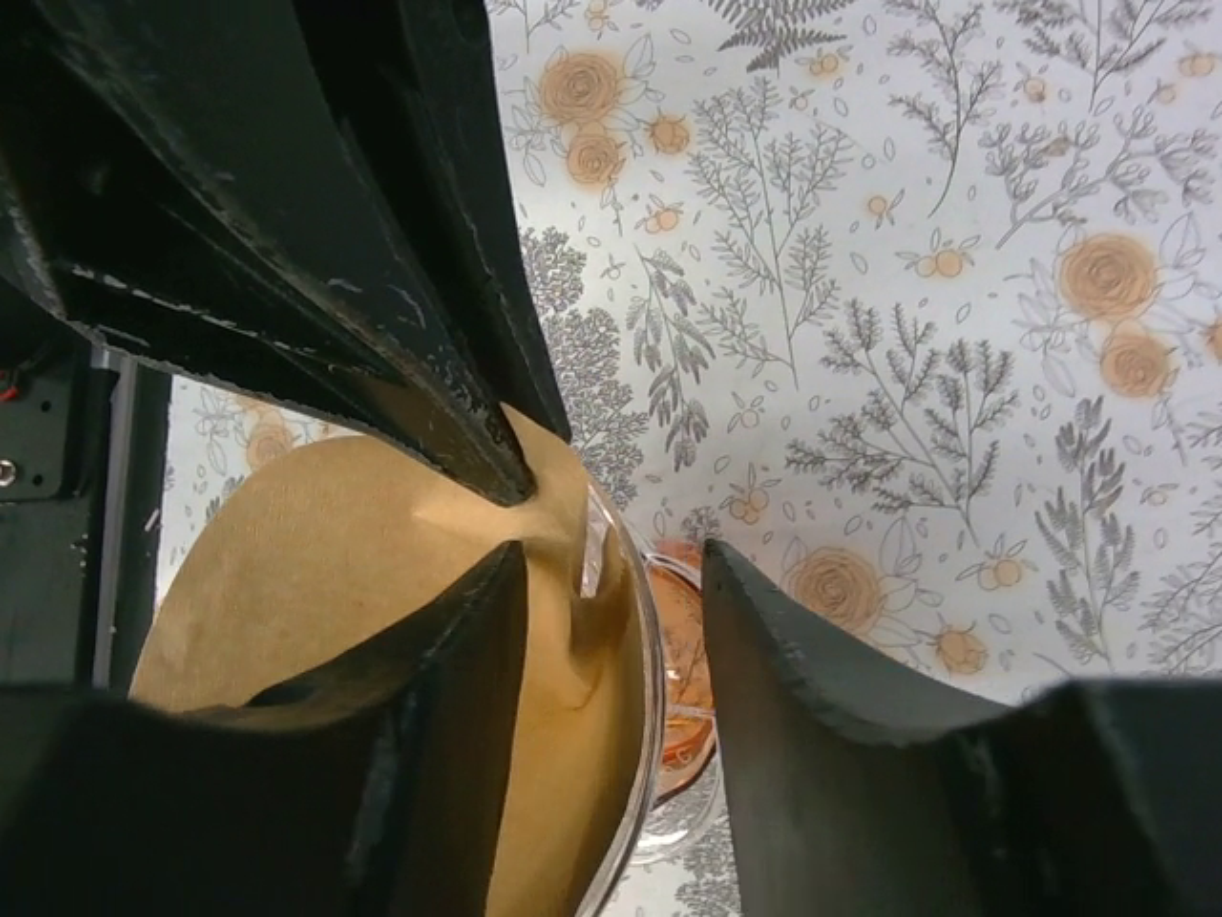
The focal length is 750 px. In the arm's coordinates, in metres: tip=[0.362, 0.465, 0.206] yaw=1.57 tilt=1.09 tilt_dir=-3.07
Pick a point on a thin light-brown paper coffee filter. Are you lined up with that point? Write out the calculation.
Thin light-brown paper coffee filter: at (346, 535)
Where the gripper would land if lowered vertically: (609, 563)
Gap right in the image ~ -0.052 m
Gap up in the image ~ 0.006 m
Image right, in the arm's axes = (cos(yaw), sin(yaw)) = (cos(1.57), sin(1.57)) = (0.001, 1.000)
Image up, in the arm's axes = (-sin(yaw), cos(yaw)) = (-1.000, 0.001)
Move = gap right * image right + gap up * image up = -0.052 * (0.001, 1.000) + 0.006 * (-1.000, 0.001) = (-0.006, -0.052) m
New position = tip + move = (0.362, 0.465) + (-0.006, -0.052) = (0.356, 0.413) m
Distance to move = sqrt((-0.006)**2 + (-0.052)**2) = 0.052 m
Lined up (within 0.02 m)? 0.052 >= 0.02, so no
